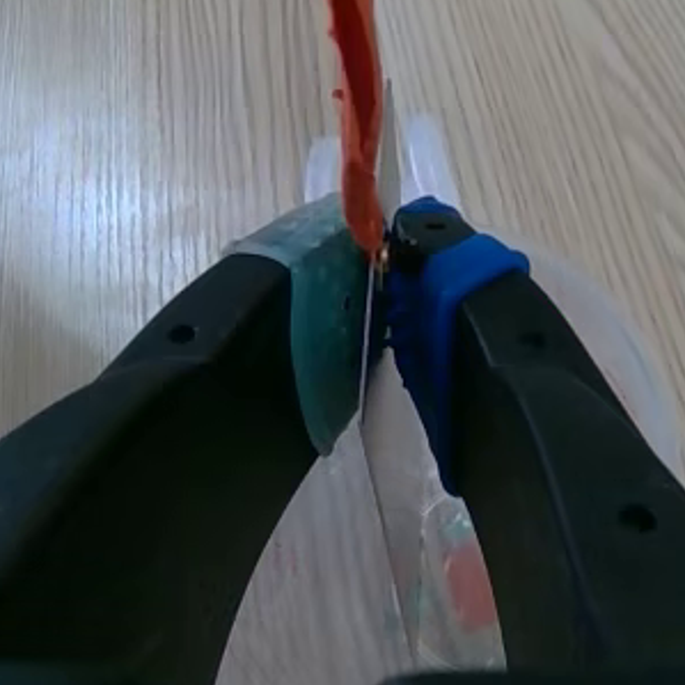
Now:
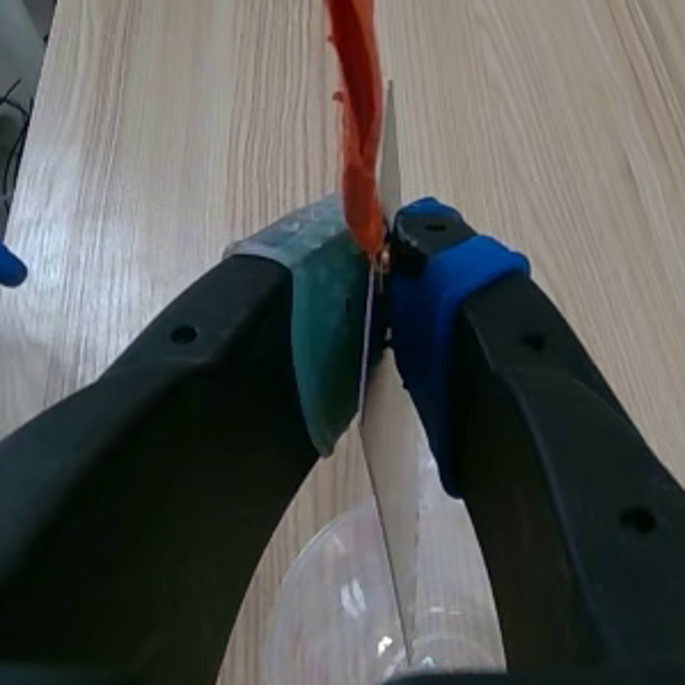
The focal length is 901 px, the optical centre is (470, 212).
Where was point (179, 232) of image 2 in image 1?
[75, 21]
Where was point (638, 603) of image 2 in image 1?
on the gripper
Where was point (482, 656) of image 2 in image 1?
hidden
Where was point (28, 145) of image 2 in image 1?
out of view
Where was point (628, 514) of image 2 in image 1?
on the gripper
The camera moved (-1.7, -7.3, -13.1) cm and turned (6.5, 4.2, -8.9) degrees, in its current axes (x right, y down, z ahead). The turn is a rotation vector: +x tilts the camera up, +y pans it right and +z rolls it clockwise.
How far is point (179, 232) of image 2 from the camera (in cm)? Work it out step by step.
Same point in image 1: (75, 21)
Lens distortion: small
With the camera's turn undone = (75, 21) rotated by (-6.5, -4.2, 8.9) degrees = (31, 56)
Disparity in y = 56 - 232 = -176 px
Pixels from centre = 56 - 212 = -156 px
Depth = (focal length * move down - pixels from centre * move ahead) / disparity = (901 * (-7.3) - (-156) * (-13.1)) / (-176) = (-6577.3 - 2043.6) / (-176) = -8620.9 / (-176) = 49.0 cm
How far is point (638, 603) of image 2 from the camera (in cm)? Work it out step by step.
Same point in image 1: it moves with the camera, so can't triangulate
Depth: about 5.7 cm
